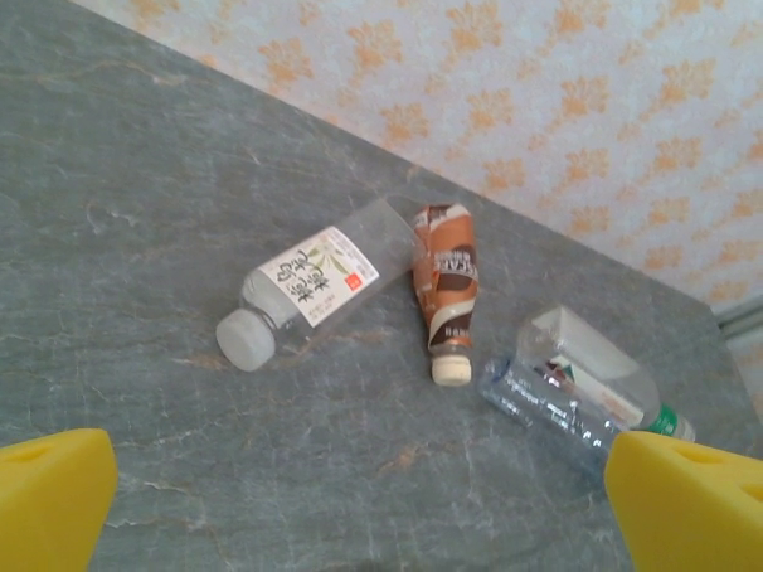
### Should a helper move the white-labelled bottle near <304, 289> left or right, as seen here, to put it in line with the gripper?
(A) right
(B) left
(A)

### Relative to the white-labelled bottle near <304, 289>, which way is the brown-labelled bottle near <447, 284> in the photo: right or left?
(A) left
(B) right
(B)

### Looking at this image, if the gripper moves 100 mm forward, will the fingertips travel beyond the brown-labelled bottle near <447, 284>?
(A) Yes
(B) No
(B)

